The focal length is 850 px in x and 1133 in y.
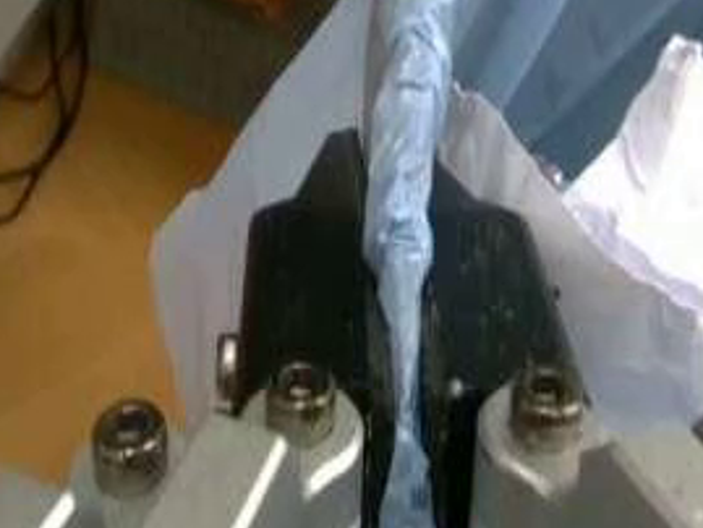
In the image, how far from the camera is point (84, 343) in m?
0.891

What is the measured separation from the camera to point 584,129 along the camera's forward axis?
0.663ft

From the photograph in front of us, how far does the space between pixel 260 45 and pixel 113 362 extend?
35.2 cm

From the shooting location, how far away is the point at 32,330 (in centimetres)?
87.3

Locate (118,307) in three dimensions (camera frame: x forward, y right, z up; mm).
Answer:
(927, -259, -35)

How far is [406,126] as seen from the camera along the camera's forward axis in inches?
3.86

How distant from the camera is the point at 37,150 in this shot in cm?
97.1

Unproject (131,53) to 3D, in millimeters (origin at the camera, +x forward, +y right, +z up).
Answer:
(1044, -279, 200)

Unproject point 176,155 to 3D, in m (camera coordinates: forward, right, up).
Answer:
(1.054, -0.223, 0.104)

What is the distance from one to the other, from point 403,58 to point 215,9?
3.231ft

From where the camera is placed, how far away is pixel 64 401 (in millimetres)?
852

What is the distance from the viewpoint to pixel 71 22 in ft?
3.528

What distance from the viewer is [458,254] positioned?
104mm

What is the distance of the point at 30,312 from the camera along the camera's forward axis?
87.9 centimetres
